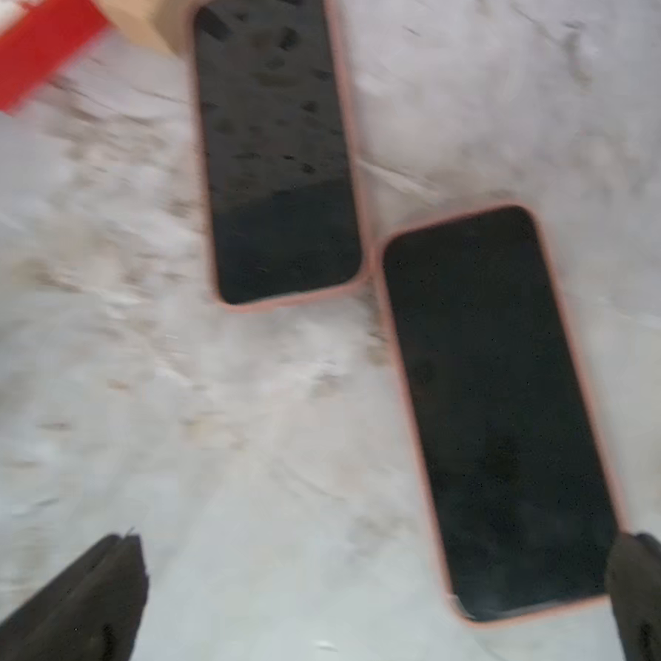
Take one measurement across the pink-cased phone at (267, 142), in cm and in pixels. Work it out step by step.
Actual size ≈ 7.4 cm
Edges: (196, 152), (356, 131)
Size in the image = √((356 − 196)² + (152 − 131)²) = 161 px
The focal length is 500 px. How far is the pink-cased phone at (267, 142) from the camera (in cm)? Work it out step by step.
Depth = focal length × actual size / size in the image = 500 × 7.4 / 161 = 23.0 cm
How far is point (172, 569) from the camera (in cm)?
20.6
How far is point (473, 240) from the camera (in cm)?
21.5
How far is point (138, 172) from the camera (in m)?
0.242
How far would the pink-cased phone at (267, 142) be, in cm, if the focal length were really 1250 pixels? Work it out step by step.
Depth = focal length × actual size / size in the image = 1250 × 7.4 / 161 = 57.5 cm
